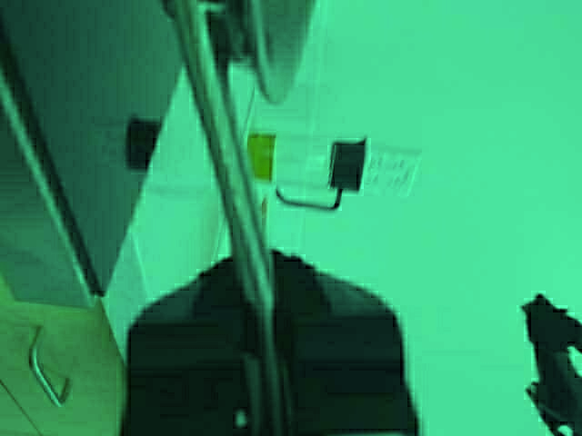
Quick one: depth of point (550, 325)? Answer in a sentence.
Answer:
I'd say 36.2 cm.
